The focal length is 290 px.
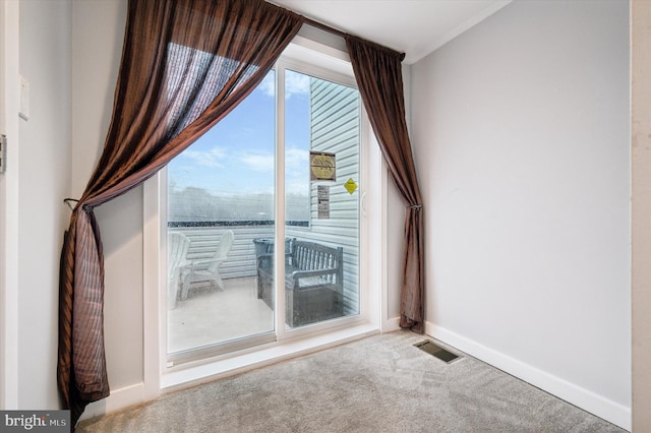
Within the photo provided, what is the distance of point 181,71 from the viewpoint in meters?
1.64

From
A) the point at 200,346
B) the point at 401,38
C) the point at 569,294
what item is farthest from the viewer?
the point at 401,38

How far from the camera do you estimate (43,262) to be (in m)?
1.16

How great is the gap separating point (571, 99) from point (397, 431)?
1.97 m

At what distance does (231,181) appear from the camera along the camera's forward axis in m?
2.05

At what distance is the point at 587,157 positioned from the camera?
1535 mm

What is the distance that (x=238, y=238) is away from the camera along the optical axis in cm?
208

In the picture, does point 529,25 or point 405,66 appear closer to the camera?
point 529,25

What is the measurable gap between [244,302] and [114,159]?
1238 millimetres

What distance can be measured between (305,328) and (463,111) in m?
2.08

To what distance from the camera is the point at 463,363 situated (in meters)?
1.99

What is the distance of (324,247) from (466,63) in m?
1.79

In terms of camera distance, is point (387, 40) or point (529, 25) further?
point (387, 40)

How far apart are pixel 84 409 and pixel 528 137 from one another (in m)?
2.87

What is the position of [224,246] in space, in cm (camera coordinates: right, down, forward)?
(-72, 21, 204)

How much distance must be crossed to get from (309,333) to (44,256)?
5.71 feet

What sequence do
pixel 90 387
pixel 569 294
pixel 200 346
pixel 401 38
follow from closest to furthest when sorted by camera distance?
pixel 90 387 < pixel 569 294 < pixel 200 346 < pixel 401 38

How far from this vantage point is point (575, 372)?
1.59m

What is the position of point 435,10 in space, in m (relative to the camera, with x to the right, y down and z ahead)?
(0.77, -1.43, 2.00)

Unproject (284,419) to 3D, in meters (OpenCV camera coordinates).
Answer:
(-0.21, 1.03, 1.46)

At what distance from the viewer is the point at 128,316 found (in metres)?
1.58

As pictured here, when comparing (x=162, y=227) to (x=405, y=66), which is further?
(x=405, y=66)

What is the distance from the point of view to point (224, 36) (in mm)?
1746
